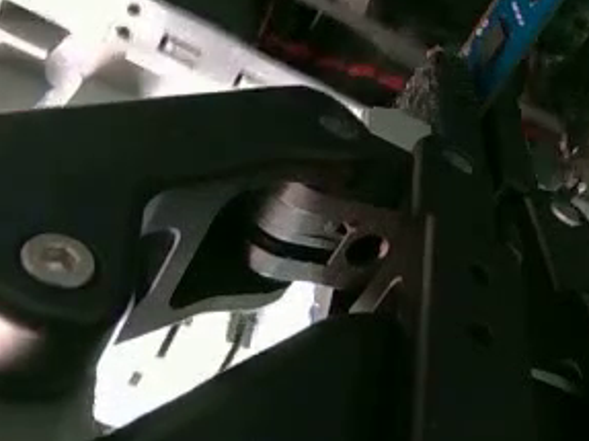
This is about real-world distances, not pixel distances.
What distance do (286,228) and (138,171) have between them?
0.090ft

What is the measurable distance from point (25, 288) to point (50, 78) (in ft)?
1.19

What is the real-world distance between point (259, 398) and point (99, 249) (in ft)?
0.07

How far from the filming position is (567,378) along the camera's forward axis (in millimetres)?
96

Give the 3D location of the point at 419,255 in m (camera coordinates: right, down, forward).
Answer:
(0.015, 0.004, 0.097)

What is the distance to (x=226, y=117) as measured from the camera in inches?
4.25

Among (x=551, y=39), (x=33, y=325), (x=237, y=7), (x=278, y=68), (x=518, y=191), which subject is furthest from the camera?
(x=551, y=39)

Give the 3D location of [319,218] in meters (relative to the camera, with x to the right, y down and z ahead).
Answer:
(0.004, 0.000, 0.114)

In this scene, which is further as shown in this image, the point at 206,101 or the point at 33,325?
the point at 206,101

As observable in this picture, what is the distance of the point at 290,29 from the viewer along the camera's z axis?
0.759 feet

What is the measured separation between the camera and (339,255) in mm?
115

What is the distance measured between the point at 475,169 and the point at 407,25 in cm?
14.4

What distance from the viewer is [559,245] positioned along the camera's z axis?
0.382ft

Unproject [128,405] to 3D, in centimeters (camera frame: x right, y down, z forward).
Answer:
(-10.5, 11.8, 54.9)

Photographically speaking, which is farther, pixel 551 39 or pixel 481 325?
pixel 551 39

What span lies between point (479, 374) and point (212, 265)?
0.04m

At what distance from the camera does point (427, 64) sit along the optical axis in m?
0.16

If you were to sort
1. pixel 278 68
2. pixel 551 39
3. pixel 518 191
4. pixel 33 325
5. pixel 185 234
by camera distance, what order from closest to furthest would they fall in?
pixel 33 325 < pixel 185 234 < pixel 518 191 < pixel 278 68 < pixel 551 39

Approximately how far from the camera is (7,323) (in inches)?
2.91

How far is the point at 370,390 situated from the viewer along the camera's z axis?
0.08 m

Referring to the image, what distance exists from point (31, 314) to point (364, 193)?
0.06 metres

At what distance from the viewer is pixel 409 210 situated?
109 millimetres

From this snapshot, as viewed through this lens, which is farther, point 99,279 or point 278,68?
point 278,68
